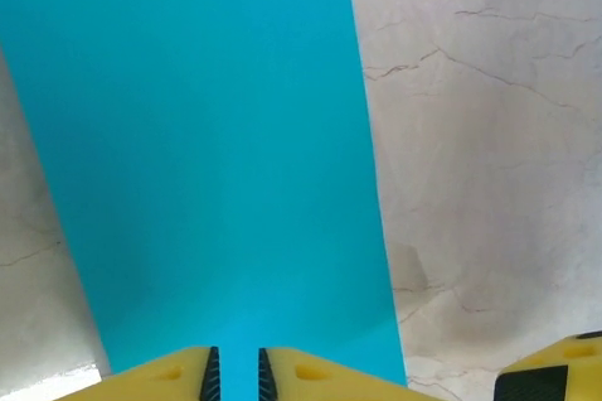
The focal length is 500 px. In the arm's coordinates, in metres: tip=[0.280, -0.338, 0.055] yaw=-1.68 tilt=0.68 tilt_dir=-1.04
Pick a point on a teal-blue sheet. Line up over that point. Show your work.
Teal-blue sheet: at (173, 18)
Where the gripper would land: (157, 316)
Error right in the picture ≈ 0.004 m
Error up in the picture ≈ 0.073 m
Picture right, in the arm's axes = (cos(yaw), sin(yaw)) = (cos(-1.68), sin(-1.68)) = (-0.109, -0.994)
Picture up, in the arm's axes = (-sin(yaw), cos(yaw)) = (0.994, -0.109)
Move = error right * picture right + error up * picture up = 0.004 * (-0.109, -0.994) + 0.073 * (0.994, -0.109) = (0.072, -0.012) m
Target = tip + move = (0.280, -0.338) + (0.072, -0.012) = (0.352, -0.350) m
Length of the move = sqrt(0.072^2 + (-0.012)^2) = 0.073 m
Lined up before the move (within 0.02 m)? 0.073 >= 0.02, so no
